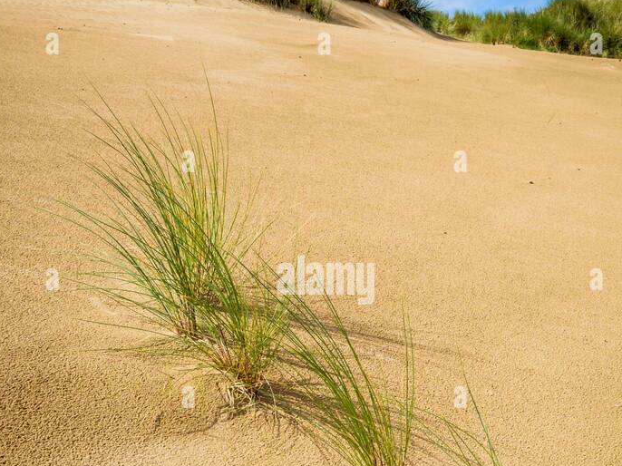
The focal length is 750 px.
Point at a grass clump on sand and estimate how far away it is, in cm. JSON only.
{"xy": [182, 252], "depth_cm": 154.6}
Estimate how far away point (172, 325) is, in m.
1.50
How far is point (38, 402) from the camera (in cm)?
130.0
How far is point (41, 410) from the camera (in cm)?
128.7
